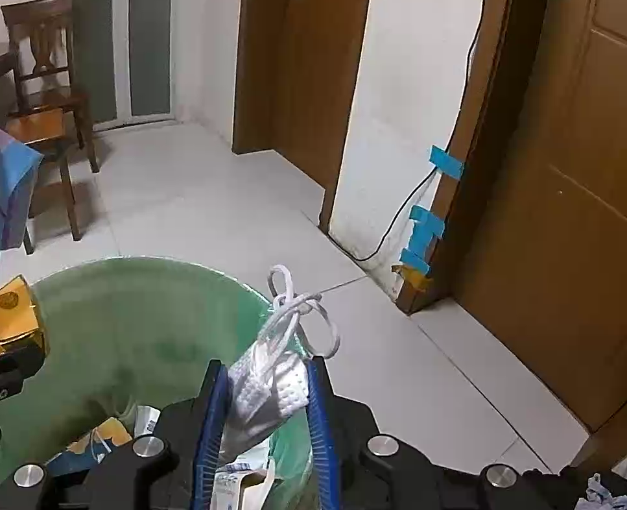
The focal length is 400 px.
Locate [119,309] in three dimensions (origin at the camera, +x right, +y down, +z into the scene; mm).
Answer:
(-161, 45, 303)

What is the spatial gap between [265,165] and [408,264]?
45.10 inches

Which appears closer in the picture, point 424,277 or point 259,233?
point 424,277

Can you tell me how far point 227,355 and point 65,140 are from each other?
1.34 metres

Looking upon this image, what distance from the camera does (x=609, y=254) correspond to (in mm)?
932

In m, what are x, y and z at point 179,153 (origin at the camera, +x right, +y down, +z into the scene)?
(-0.759, -0.591, 2.153)

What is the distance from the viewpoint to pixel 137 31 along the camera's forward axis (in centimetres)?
204.8

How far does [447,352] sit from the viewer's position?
50.27 inches

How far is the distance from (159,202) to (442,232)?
4.066 feet

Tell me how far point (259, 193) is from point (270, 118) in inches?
22.53

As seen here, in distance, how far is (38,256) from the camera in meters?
1.30

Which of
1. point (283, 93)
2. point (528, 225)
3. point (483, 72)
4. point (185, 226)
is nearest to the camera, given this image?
point (483, 72)

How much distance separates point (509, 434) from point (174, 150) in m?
2.16

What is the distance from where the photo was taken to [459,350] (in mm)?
1287

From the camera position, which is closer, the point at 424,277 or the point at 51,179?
the point at 424,277

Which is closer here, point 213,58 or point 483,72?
point 483,72

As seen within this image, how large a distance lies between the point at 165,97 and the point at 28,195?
2100mm

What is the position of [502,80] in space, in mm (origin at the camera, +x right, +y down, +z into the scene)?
(523, -471, 925)

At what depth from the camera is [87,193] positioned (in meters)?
1.70

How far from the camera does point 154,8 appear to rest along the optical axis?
2.01 meters

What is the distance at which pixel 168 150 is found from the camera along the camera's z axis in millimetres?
2167

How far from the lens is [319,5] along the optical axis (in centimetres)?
161.5

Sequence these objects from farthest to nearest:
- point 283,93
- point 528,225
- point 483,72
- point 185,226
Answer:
point 283,93, point 185,226, point 528,225, point 483,72
